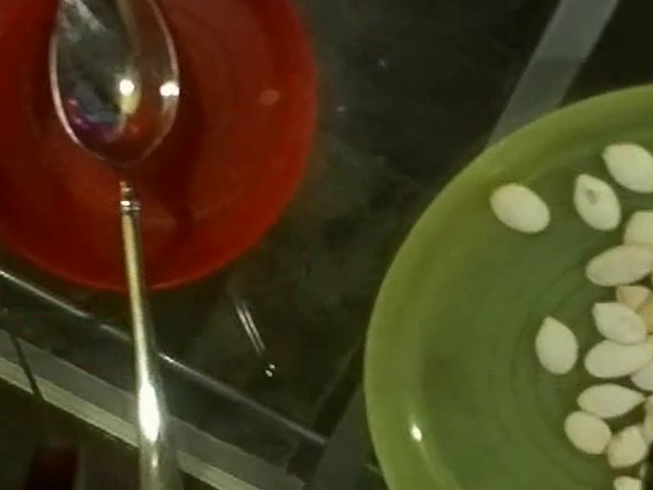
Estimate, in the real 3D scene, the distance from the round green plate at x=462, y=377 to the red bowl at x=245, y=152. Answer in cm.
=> about 10.9 centimetres
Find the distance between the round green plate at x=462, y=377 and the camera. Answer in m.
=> about 0.368 metres
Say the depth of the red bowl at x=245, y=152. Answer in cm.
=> about 34.4 centimetres
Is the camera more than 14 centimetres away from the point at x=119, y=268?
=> yes
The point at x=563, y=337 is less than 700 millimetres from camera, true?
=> yes
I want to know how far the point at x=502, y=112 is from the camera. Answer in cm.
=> about 38.0 centimetres
